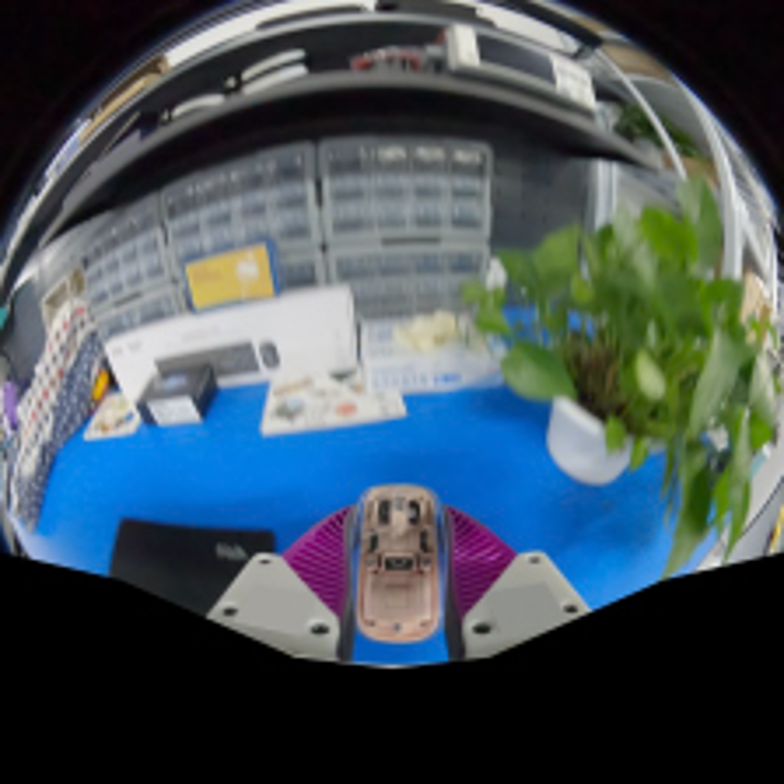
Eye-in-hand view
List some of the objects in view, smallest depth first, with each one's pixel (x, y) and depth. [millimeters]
- black mouse pad: [190, 568], 231 mm
- yellow card: [246, 274], 397 mm
- small black box: [176, 397], 401 mm
- white paper card: [176, 411], 409 mm
- white paper card: [295, 404], 455 mm
- white electronic device: [295, 330], 463 mm

